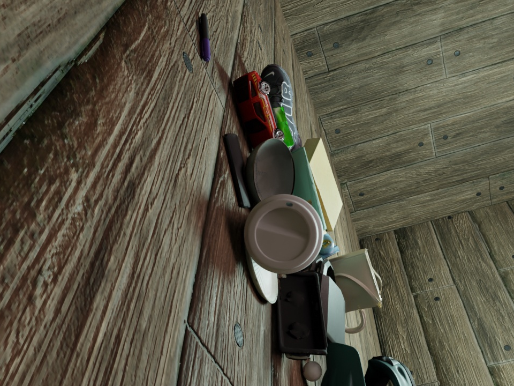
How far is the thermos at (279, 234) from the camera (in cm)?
89.3
